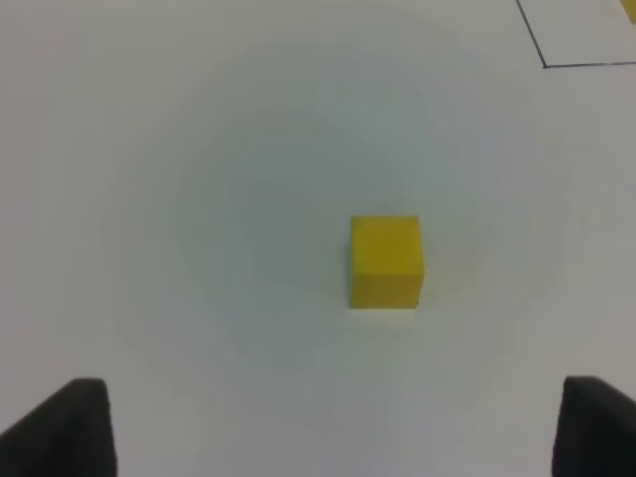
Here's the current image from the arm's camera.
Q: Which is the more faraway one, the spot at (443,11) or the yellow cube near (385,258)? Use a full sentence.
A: When the spot at (443,11) and the yellow cube near (385,258) are compared by camera distance, the farther is the spot at (443,11).
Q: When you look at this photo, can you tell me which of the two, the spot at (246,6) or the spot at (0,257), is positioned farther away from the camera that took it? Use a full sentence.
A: Looking at the spot at (246,6) and the spot at (0,257), the one further back is the spot at (246,6).
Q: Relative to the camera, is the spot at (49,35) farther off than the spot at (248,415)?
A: Yes.
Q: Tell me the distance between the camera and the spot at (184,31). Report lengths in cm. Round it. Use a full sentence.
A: The camera is separated from the spot at (184,31) by 53 cm.
